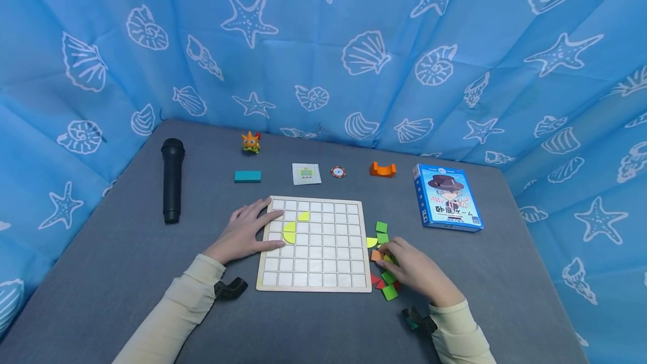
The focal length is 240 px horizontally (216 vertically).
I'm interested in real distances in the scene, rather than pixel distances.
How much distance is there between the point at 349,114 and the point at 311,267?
0.414 meters

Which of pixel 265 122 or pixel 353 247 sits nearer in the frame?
pixel 353 247

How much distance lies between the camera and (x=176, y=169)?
1.875ft

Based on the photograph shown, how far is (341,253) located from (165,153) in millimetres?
482

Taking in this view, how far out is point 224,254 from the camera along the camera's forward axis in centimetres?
43.5

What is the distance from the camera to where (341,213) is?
56.7cm

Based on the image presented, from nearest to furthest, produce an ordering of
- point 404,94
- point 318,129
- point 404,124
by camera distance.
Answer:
point 404,94 < point 404,124 < point 318,129

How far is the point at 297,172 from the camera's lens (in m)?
0.621

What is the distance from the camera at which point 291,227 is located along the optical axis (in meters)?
0.528

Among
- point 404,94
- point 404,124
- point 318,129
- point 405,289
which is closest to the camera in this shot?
point 405,289

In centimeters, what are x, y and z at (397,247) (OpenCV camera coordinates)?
(15.0, 14.3, 46.1)

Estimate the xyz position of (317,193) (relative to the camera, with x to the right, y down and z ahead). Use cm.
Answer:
(-0.4, 3.3, 59.5)

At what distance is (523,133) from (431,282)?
1.668ft

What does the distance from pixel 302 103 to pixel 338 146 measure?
17.9cm

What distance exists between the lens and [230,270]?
0.462 meters

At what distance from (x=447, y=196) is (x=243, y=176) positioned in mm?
504

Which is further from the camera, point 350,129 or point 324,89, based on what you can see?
point 350,129

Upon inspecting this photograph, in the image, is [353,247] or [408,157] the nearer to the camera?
[353,247]

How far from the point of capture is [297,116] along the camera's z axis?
0.643 meters

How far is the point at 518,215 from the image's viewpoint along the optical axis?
623 millimetres

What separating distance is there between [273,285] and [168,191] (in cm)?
32.1

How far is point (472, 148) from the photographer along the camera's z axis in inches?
26.41

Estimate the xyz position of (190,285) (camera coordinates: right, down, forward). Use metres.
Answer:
(-0.208, 0.188, 0.389)
